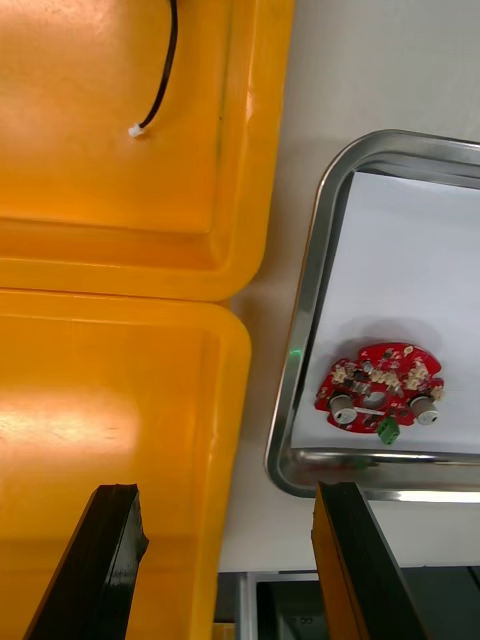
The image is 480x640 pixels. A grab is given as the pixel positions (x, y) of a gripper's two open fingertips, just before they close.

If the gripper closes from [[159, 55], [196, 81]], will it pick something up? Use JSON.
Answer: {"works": false, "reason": "slips"}

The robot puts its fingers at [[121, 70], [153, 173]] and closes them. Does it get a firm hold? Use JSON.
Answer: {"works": true}

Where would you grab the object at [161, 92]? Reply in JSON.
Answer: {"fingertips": [[126, 106], [162, 134]]}

